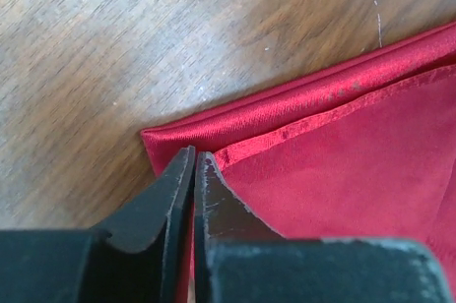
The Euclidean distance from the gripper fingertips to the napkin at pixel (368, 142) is 99mm.
